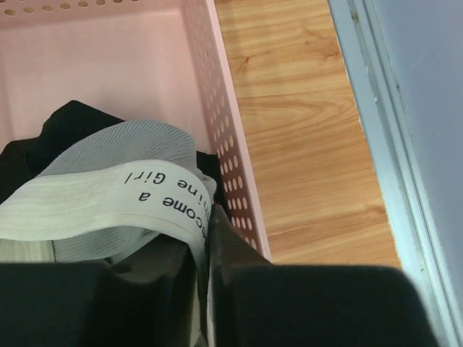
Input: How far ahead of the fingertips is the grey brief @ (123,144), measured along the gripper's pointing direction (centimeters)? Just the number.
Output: 3.6
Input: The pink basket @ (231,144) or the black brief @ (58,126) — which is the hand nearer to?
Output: pink basket
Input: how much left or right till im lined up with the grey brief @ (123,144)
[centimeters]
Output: left: 4.4
